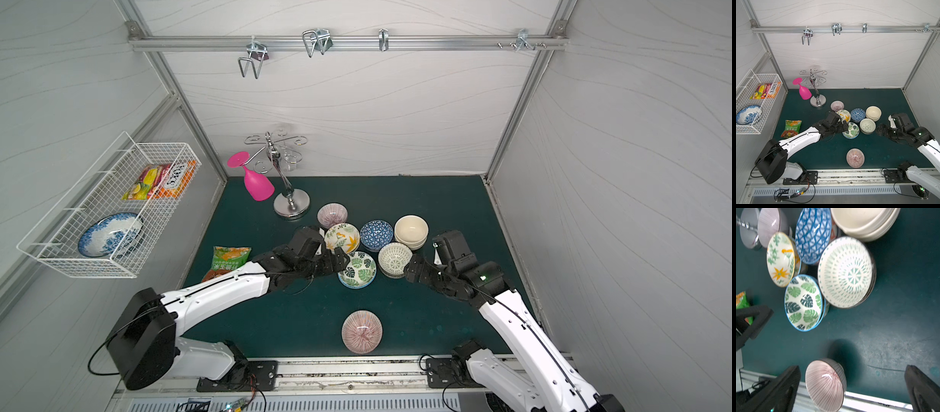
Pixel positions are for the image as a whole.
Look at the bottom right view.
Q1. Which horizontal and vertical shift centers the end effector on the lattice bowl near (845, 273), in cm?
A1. left 0.6, up 3.9

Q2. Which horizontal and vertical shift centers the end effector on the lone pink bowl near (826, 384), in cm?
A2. left 5.6, down 20.5

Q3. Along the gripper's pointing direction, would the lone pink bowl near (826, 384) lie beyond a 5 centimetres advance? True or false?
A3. true

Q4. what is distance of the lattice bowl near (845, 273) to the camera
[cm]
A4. 25.6

